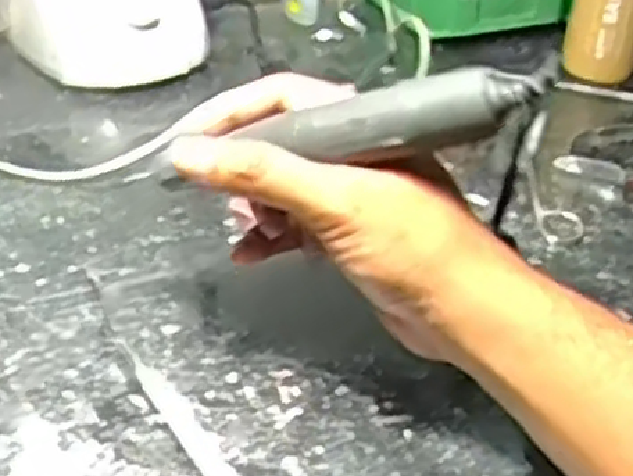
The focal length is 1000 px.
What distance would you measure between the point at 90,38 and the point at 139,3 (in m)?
0.037

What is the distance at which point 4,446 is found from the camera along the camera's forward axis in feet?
1.278

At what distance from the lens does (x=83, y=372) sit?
425mm

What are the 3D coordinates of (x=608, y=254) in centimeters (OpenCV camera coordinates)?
(15.2, 0.9, 51.7)

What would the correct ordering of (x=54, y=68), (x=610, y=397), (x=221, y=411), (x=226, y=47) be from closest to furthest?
(x=610, y=397), (x=221, y=411), (x=54, y=68), (x=226, y=47)

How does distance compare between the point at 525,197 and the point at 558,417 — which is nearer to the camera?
the point at 558,417

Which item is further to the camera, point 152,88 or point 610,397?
point 152,88

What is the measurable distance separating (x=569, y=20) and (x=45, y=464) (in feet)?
1.610

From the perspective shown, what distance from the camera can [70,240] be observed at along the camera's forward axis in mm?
499

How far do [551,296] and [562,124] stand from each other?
1.145ft

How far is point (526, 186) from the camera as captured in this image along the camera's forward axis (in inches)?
21.81

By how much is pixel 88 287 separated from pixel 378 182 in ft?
0.551

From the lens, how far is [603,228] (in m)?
0.540

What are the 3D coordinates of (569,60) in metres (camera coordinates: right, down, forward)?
(0.180, -0.126, 0.705)

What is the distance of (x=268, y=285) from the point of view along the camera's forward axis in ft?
1.563

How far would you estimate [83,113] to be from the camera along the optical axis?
61.4 centimetres

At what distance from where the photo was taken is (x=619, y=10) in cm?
65.3

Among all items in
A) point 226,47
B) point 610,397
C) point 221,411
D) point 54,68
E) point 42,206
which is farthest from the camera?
point 226,47

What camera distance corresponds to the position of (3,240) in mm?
497

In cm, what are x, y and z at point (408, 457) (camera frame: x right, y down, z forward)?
(3.6, 8.6, 39.4)

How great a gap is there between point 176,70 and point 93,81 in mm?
51

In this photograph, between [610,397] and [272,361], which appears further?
[272,361]

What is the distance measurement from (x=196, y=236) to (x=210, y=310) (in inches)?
2.27
